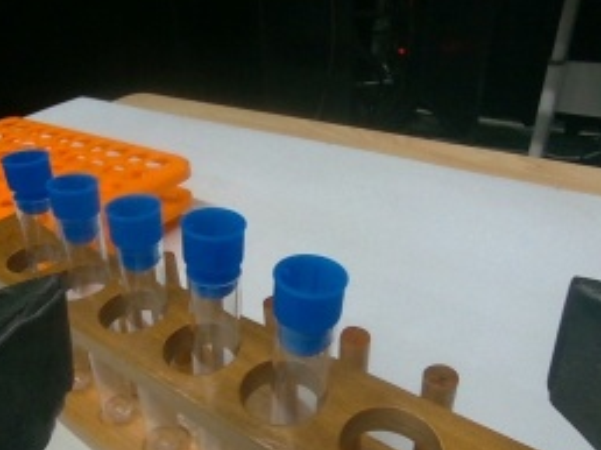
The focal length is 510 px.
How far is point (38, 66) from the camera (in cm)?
129.4
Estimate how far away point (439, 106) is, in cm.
191.7
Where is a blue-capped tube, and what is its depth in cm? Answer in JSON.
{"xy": [213, 227], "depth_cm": 13.0}
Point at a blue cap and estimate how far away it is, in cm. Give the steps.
Position in the image: (308, 273)
Endpoints: (310, 255), (310, 353)
Span in pixels = 353 - 255 = 98 px
Physical span ≈ 2.3 cm
Distance = focal length × physical span / span in pixels = 510 × 2.3 / 98 = 12.0 cm
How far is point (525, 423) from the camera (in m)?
0.217
